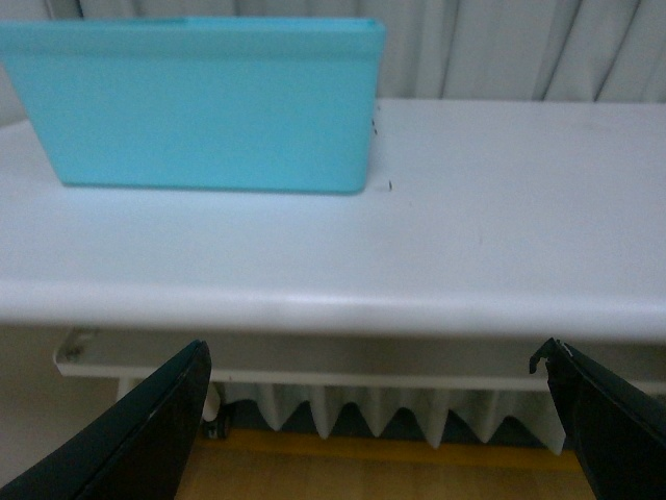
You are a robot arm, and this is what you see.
farther from camera (the spot at pixel 246,275 vs the spot at pixel 523,18): The spot at pixel 523,18
the spot at pixel 592,58/the spot at pixel 40,255 closer to camera: The spot at pixel 40,255
depth to the spot at pixel 278,124: 312 millimetres
the spot at pixel 146,293 camera depth: 241 millimetres
the spot at pixel 147,314 camera range: 240 millimetres
